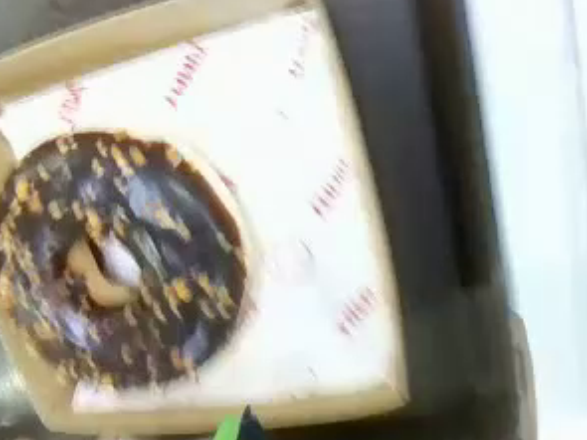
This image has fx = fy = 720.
Along the viewing direction, how far away is pixel (x=586, y=184) in inches? No need to be exact. Reply in plain English.
Answer: Roughly 17 inches from the viewpoint.
In the actual world, pixel (x=586, y=184) is how far from pixel (x=544, y=287) in inches? No need to be exact. Reply in plain English.
Answer: It's about 3 inches.
camera to pixel (x=544, y=287) distance pls
Give it in inches. No need to be exact. Reply in plain English.
Answer: Its depth is about 18 inches.
What depth does the camera see pixel (x=554, y=241) at in inches? No need to be exact. Reply in plain English.
Answer: Maybe 18 inches.
Depth estimate for pixel (x=558, y=271), please. Give it in inches. No need to be exact. Reply in plain English.
Answer: Roughly 18 inches from the viewpoint.
